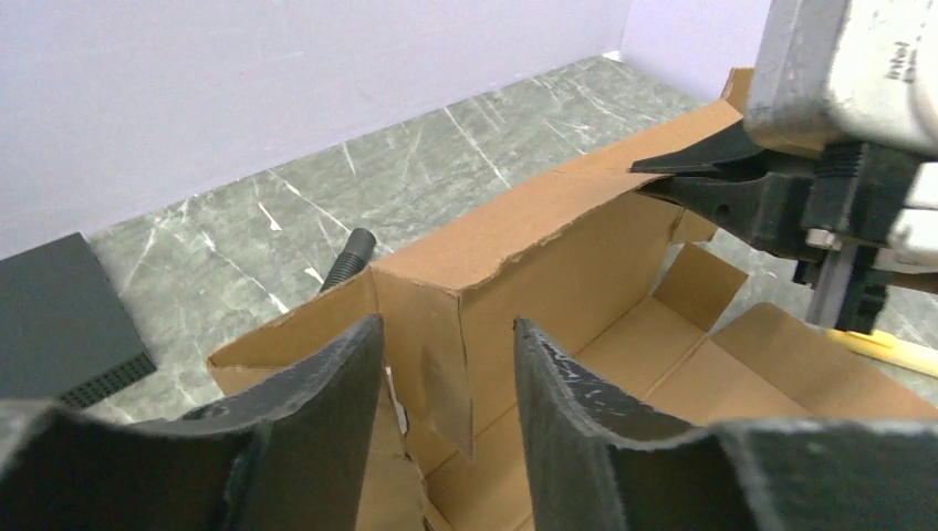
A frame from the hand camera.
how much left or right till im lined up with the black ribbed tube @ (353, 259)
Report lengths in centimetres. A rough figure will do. left 9 centimetres
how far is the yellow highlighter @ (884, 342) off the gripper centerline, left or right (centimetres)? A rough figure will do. right 34 centimetres
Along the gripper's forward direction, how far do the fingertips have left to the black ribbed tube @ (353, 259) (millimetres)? 178 millimetres
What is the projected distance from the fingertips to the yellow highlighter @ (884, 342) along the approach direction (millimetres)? 116 millimetres
